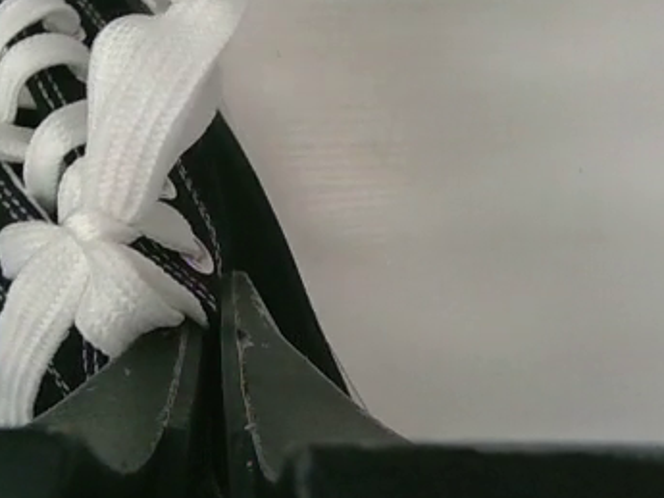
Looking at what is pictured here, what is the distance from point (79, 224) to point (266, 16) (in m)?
0.230

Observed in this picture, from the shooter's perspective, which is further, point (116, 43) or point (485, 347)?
point (485, 347)

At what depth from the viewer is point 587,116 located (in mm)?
308

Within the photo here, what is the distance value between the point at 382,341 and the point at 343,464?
0.277 m

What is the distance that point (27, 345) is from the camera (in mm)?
110

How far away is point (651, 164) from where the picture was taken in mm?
306

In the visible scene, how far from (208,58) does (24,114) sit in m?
0.050

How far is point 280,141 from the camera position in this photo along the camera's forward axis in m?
0.313

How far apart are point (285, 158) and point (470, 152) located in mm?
74

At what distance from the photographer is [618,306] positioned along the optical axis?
30.5 centimetres

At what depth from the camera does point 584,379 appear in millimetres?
305

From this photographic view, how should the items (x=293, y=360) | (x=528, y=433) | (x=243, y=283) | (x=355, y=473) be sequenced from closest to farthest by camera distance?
(x=355, y=473)
(x=293, y=360)
(x=243, y=283)
(x=528, y=433)

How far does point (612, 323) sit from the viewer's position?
305 mm

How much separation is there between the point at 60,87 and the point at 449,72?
0.204 m

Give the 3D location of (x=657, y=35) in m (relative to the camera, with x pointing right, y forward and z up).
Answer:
(0.127, 0.308, 0.084)

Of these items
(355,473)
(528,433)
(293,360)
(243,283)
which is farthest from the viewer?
(528,433)

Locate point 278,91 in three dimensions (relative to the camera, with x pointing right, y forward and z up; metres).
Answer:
(-0.023, 0.314, 0.066)

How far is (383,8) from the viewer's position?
0.313 meters

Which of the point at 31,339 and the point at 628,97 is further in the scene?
the point at 628,97

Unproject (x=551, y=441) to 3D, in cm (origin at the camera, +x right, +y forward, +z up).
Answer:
(8.2, 30.5, -7.3)

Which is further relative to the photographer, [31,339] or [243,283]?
[243,283]

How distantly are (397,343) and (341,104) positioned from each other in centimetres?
9.9

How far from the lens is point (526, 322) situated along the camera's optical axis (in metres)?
0.306
